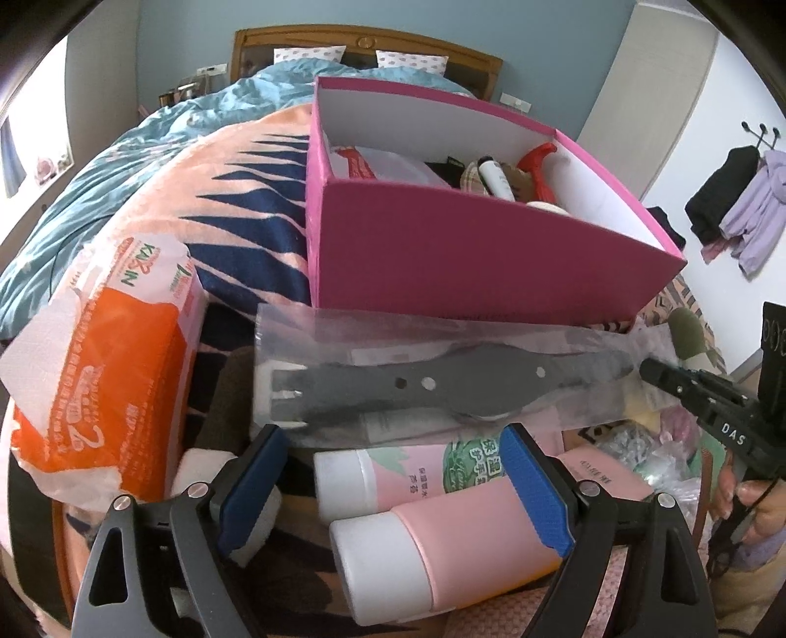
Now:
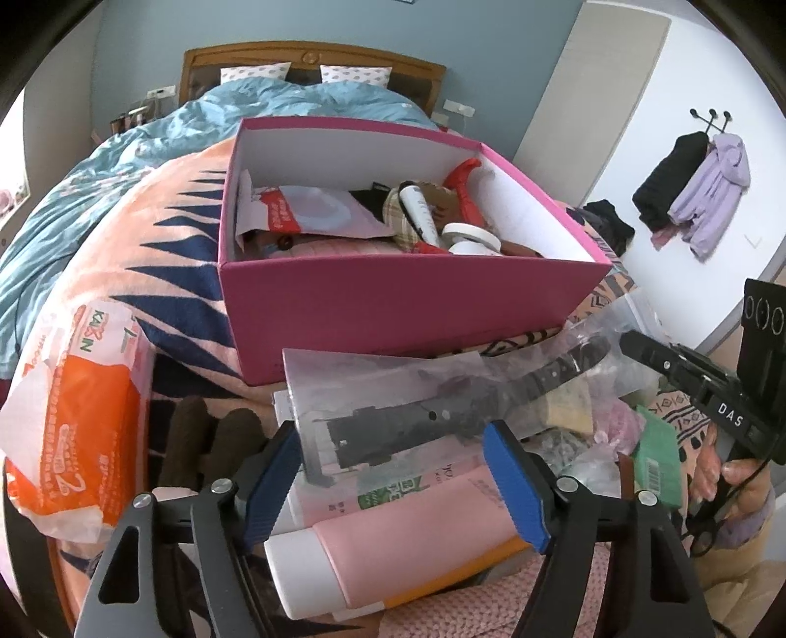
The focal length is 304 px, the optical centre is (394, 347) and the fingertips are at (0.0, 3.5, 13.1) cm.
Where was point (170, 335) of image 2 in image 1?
[228, 283]
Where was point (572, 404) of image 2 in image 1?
[644, 398]
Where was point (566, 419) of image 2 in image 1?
[639, 414]
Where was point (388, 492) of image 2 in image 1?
[474, 475]
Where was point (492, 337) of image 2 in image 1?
[572, 320]
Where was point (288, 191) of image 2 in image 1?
[365, 152]
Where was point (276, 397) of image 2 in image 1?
[354, 355]
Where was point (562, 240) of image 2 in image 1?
[638, 231]
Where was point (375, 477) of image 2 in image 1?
[460, 456]
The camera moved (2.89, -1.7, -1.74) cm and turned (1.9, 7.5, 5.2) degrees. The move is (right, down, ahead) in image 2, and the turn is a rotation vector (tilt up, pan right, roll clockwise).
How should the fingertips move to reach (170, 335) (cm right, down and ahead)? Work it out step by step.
In image 1: (228, 283)
Lens distortion: too large to triangulate
Depth by eye ~ 18.0 cm
Right of the camera ~ -16.6 cm
Down from the camera ~ -0.8 cm
From the fingertips = (right, down, depth) - fingertips = (-16.6, -0.8, 18.0) - (0.0, 3.5, 13.1) = (-16.6, -4.3, 4.9) cm
Would closing now pinch that exact spot? no
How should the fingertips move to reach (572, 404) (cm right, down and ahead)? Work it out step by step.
In image 1: (644, 398)
Lens distortion: noticeable, but triangulation still works here
Without the rotation = (644, 398) rotated by (-1.9, -7.5, -5.2) degrees = (588, 384)
Parallax in y = 384 - 404 = -20 px
Pixels from centre = 384 - 347 = 37 px
Depth = (focal length * move down - pixels from centre * move ahead) / parallax = (304 * (-1.7) - 37 * (-1.74)) / (-20) = (-516.8 - (-64.38)) / (-20) = -452.42 / (-20) = 22.6 cm
Right of the camera ~ 15.2 cm
Down from the camera ~ 4.9 cm
From the fingertips = (right, down, depth) - fingertips = (15.2, 4.9, 22.6) - (0.0, 3.5, 13.1) = (15.2, 1.4, 9.5) cm
Would closing now pinch that exact spot? no
